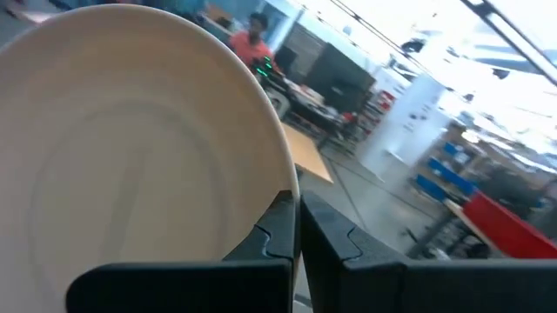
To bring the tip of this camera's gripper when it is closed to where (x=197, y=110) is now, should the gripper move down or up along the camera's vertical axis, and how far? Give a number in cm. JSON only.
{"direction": "up", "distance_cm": 4.0}

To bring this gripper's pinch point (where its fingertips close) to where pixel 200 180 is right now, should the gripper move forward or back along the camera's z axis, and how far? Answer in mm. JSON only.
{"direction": "forward", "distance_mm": 35}

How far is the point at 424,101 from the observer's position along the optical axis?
4729 mm

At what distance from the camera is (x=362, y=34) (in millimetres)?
4200

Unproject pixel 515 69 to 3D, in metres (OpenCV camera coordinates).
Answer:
(3.595, -1.281, 4.221)

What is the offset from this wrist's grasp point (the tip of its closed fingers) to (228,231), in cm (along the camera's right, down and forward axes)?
(-3.5, 2.0, 3.1)

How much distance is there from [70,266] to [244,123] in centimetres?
11.4

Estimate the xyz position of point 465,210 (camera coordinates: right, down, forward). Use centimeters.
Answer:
(142.7, 43.0, 212.9)

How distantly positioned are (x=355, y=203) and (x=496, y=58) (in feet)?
10.526

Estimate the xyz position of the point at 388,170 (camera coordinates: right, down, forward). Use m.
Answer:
(2.050, 0.305, 5.196)

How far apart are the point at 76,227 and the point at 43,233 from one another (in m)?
0.015

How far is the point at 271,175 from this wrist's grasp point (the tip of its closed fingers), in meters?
0.025

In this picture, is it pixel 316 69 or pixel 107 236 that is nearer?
pixel 107 236

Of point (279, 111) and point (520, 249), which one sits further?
point (279, 111)

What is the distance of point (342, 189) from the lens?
13.056 feet

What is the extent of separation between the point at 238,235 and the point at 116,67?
10.3 centimetres

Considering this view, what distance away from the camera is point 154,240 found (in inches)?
5.65

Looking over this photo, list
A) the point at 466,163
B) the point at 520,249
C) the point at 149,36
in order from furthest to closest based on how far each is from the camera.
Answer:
1. the point at 466,163
2. the point at 520,249
3. the point at 149,36

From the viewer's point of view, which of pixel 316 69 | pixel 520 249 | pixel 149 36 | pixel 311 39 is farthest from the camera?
pixel 311 39

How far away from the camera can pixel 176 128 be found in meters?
0.145

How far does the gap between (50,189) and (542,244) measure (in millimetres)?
2341

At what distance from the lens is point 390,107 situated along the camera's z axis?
4.812m

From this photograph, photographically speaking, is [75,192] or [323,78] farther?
[323,78]

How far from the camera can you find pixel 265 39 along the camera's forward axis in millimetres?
3041

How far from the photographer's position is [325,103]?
2.655 metres

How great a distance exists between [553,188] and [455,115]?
1.717 meters

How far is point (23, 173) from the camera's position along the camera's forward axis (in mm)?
139
